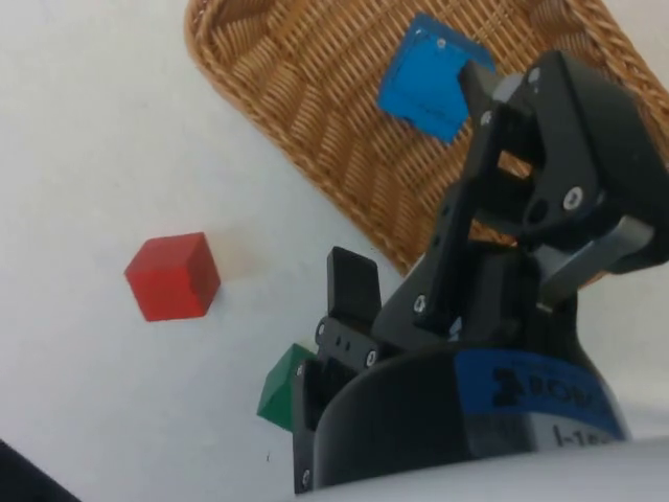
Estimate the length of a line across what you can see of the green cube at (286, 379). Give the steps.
Physical size ≈ 6.8 cm
Edge pixels: (273, 423), (297, 345)
Apparent size = sqrt((297 - 273)^2 + (423 - 345)^2) = 82 px
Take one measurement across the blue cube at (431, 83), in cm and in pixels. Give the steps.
Physical size ≈ 5.6 cm
Edge pixels: (411, 122), (459, 33)
Apparent size = sqrt((459 - 411)^2 + (122 - 33)^2) = 101 px
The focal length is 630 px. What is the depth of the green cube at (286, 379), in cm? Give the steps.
Depth = focal length * physical size / apparent size = 630 * 6.8 / 82 = 52.2 cm
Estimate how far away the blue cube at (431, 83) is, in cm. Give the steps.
Depth = focal length * physical size / apparent size = 630 * 5.6 / 101 = 34.9 cm
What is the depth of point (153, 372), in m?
0.594
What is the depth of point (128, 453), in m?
0.659
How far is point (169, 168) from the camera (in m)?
0.478
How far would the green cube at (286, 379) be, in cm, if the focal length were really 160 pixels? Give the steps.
Depth = focal length * physical size / apparent size = 160 * 6.8 / 82 = 13.3 cm
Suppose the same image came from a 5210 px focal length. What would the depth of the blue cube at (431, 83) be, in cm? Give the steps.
Depth = focal length * physical size / apparent size = 5210 * 5.6 / 101 = 288.9 cm
